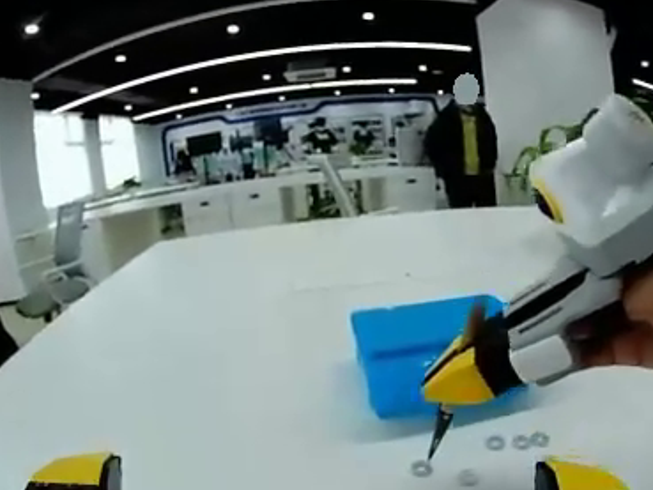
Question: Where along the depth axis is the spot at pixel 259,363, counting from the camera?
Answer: Roughly 40.6 cm.

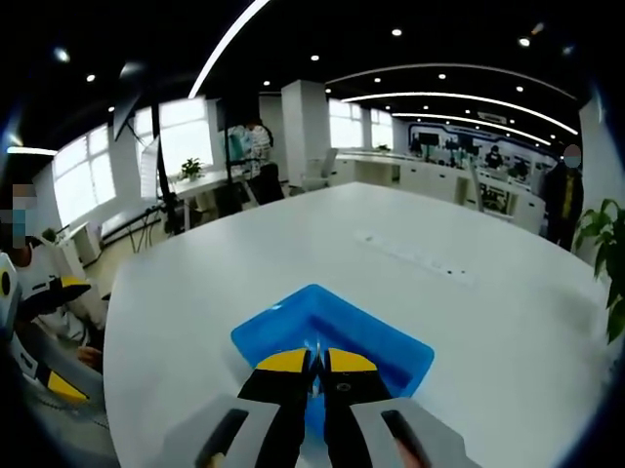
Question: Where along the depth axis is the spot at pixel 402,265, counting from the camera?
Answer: Roughly 37.1 cm.

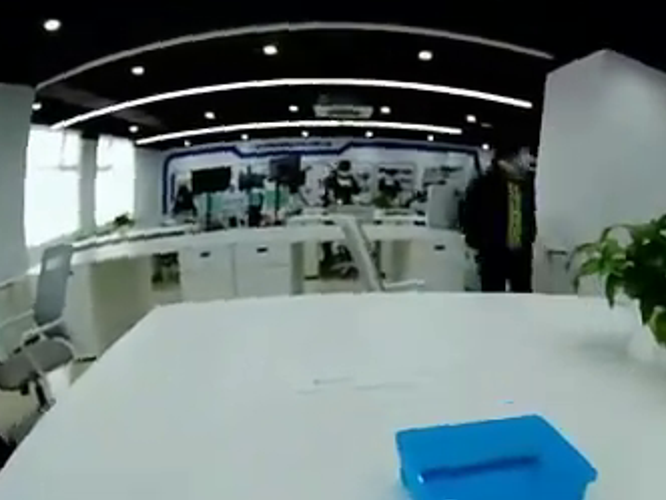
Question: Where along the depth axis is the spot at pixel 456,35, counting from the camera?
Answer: Roughly 337.6 cm.

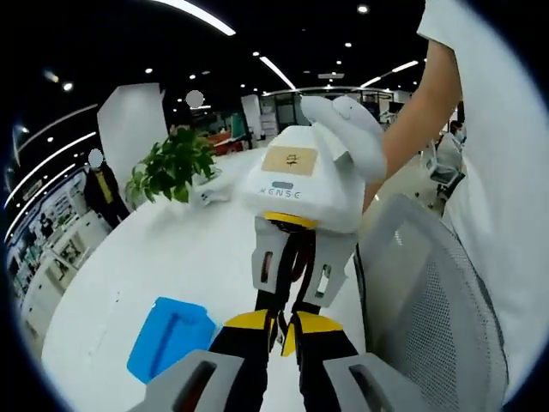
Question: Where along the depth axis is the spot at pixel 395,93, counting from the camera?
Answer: Roughly 351.1 cm.

